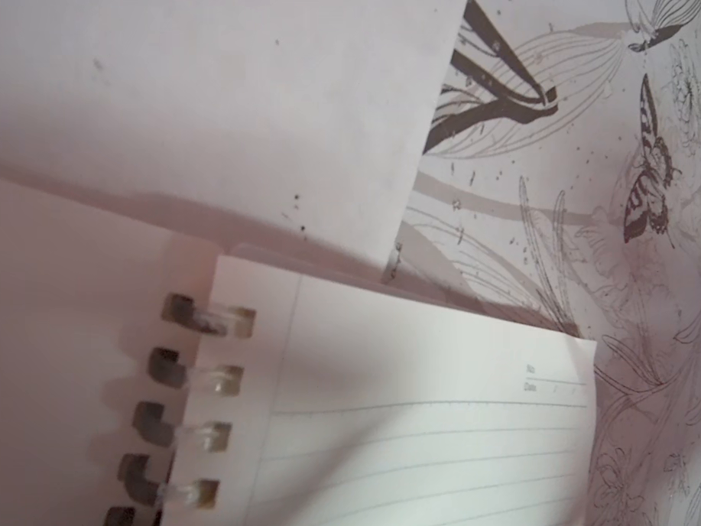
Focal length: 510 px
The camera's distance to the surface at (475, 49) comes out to 7 inches.
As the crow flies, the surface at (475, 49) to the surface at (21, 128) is 6 inches.
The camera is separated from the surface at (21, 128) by 3 inches.
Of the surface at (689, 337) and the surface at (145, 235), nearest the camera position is the surface at (145, 235).
